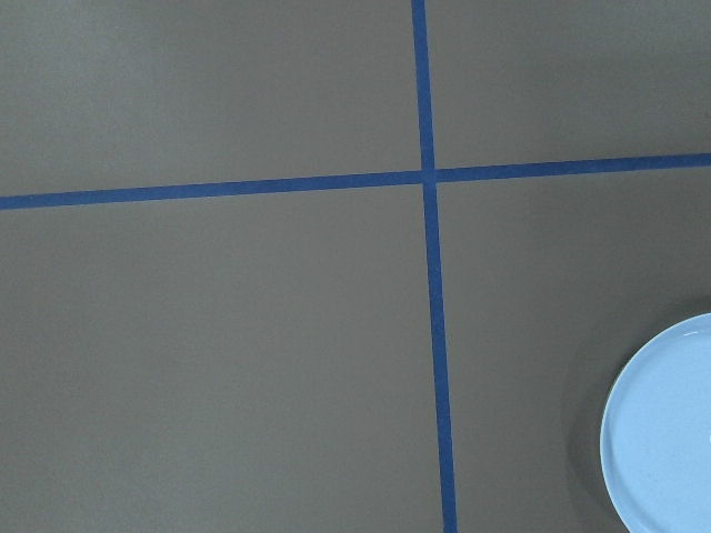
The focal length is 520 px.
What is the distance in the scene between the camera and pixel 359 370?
15.00 inches

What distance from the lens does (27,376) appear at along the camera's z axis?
39.1 cm

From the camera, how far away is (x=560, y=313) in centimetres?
37.6

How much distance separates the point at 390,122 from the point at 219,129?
5.10 inches

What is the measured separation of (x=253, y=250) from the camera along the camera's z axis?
38.7 centimetres

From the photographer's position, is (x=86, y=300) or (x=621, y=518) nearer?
(x=621, y=518)

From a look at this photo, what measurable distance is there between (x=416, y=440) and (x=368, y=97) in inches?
10.13

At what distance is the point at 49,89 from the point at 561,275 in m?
0.414

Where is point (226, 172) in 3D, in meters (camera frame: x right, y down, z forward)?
(-0.098, -0.073, 0.390)

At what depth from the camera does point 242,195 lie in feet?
1.275

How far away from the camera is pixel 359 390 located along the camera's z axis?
0.381 m

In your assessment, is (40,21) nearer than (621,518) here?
No

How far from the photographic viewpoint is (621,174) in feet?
1.239

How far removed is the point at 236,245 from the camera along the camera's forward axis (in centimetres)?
38.8

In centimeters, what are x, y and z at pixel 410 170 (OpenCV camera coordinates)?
(4.1, -7.3, 38.4)

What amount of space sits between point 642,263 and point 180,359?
1.141 feet

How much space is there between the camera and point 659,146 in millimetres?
377

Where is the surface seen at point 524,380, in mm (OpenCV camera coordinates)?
(123, 81, 376)

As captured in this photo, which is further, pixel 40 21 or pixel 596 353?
pixel 40 21

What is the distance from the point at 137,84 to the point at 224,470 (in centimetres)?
29.9

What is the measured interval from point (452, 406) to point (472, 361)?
0.119 feet
